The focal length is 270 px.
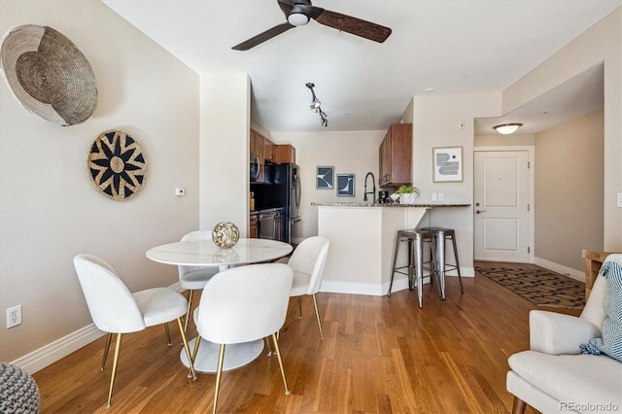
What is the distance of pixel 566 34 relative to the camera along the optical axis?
8.12ft

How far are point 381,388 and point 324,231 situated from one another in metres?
1.83

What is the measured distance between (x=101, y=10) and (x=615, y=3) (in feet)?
12.9

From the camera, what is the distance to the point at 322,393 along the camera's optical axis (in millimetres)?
1521

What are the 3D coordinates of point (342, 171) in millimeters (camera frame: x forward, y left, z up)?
(6035, -697, 783)

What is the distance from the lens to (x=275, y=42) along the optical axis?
2611 millimetres

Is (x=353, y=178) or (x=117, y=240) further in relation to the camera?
(x=353, y=178)

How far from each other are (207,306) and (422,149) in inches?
144

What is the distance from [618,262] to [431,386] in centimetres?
114

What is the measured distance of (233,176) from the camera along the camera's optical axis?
334 centimetres

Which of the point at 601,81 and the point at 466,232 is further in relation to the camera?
the point at 466,232

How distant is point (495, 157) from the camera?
4832 mm

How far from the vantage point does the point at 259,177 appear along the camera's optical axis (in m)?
4.43

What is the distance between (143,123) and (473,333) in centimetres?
341

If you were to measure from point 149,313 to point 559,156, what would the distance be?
558 cm

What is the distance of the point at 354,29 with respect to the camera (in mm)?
1819

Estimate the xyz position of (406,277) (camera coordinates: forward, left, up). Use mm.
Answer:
(3412, -1195, -880)

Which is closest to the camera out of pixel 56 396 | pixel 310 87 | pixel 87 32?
pixel 56 396

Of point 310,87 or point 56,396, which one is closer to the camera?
point 56,396

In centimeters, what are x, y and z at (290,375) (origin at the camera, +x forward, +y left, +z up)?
(168, 13, -104)

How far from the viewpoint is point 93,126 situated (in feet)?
6.81

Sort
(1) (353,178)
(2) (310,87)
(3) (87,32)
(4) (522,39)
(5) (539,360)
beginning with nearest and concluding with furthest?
(5) (539,360), (3) (87,32), (4) (522,39), (2) (310,87), (1) (353,178)

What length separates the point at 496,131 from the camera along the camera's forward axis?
462cm
